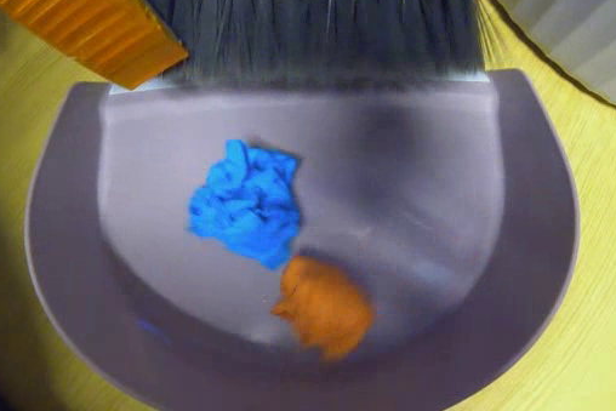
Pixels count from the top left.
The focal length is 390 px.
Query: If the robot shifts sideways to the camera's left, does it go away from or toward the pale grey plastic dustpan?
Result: away from
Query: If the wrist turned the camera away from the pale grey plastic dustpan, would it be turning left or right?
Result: left
